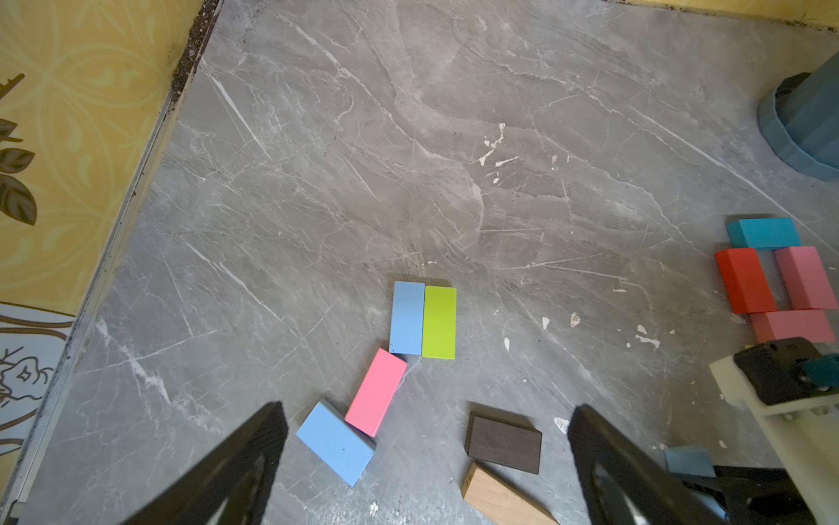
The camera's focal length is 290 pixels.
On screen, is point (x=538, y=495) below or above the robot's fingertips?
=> In the picture, point (x=538, y=495) is below the robot's fingertips.
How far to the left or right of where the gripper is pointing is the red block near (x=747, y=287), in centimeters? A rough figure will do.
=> That's 32 cm to the right.
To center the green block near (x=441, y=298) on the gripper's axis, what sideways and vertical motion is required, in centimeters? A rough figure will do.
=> To center the green block near (x=441, y=298) on the tool axis, the gripper moves 2 cm to the right and 7 cm down.
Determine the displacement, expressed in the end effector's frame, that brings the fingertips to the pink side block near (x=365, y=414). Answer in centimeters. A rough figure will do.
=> Go 5 cm to the left, 13 cm down and 10 cm forward.
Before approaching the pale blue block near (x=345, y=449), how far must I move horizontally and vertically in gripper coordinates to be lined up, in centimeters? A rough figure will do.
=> The alignment correction needed for the pale blue block near (x=345, y=449) in the gripper's frame is 6 cm to the left and 15 cm down.
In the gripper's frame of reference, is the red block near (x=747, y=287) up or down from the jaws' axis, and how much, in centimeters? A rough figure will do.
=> In the end effector's frame, the vertical correction needed to align with the red block near (x=747, y=287) is 7 cm down.
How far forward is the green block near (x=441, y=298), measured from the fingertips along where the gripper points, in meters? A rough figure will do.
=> That'd be 0.16 m.
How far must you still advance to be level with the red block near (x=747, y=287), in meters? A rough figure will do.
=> 0.18 m or so.
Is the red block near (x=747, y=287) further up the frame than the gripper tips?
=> Yes.
